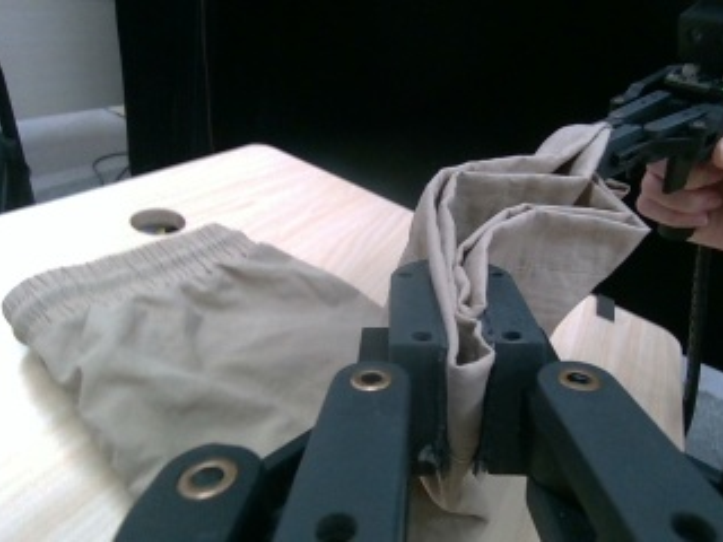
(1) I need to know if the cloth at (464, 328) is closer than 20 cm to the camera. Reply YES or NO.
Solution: YES
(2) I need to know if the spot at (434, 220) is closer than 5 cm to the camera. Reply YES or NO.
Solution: NO
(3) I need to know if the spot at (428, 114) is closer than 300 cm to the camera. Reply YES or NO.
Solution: YES
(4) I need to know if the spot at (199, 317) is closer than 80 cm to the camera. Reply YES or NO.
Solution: YES
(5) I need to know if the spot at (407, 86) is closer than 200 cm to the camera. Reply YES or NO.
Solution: YES
